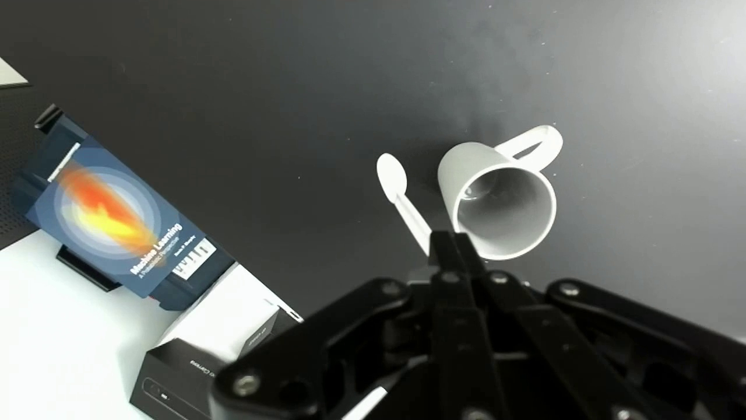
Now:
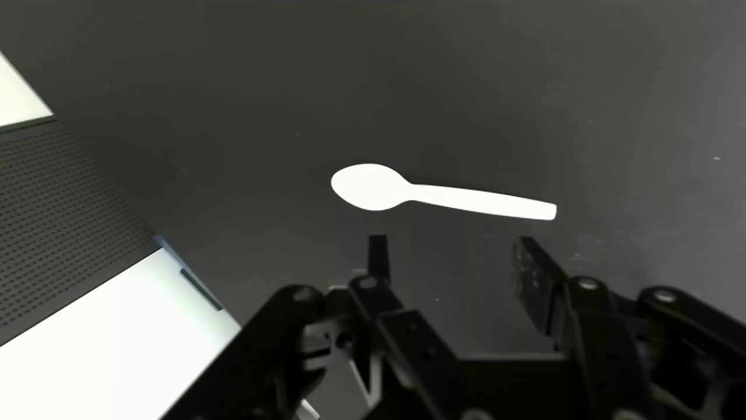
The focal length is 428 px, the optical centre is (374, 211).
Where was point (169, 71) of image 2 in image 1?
out of view
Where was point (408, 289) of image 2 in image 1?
[327, 137]
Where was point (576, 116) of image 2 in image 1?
out of view
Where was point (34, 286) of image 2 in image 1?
out of view
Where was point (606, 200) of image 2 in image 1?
[443, 42]
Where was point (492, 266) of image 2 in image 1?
[383, 104]
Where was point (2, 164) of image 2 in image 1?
out of view
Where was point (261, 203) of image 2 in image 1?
[200, 86]
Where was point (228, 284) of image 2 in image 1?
[168, 173]
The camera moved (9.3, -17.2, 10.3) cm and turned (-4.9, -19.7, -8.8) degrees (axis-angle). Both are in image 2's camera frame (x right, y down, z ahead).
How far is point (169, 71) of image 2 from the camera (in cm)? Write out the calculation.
In image 1: out of view, so can't triangulate
Depth by eye ≈ 32.5 cm
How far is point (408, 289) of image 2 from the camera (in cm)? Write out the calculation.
In image 1: (327, 137)
Lens distortion: small
With the camera's turn undone = (327, 137) rotated by (4.9, 19.7, 8.8) degrees = (492, 101)
Shift in y = 101 − 289 = -188 px
Pixels from centre = 101 − 211 = -110 px
Depth = (focal length × move down − pixels from centre × move ahead) / shift = (428 × (-17.2) − (-110) × 10.3) / (-188) = (-7361.6 − (-1133)) / (-188) = -6228.6 / (-188) = 33.1 cm
